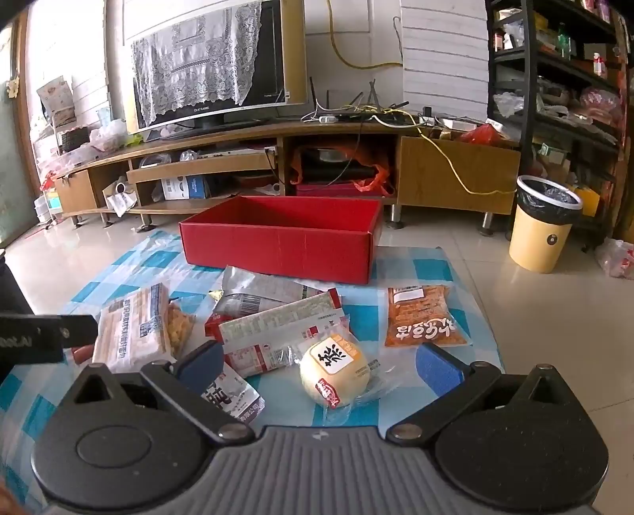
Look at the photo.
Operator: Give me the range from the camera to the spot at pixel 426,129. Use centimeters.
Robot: About 82.2 centimeters.
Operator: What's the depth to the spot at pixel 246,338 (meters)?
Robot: About 0.271 meters from the camera.
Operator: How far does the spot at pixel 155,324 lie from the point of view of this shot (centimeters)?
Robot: I'd estimate 24.2 centimeters.
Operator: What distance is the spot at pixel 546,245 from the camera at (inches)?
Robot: Estimated at 29.3 inches.
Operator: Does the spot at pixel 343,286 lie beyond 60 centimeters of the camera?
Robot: no
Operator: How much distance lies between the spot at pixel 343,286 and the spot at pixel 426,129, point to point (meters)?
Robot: Approximately 0.729 meters.
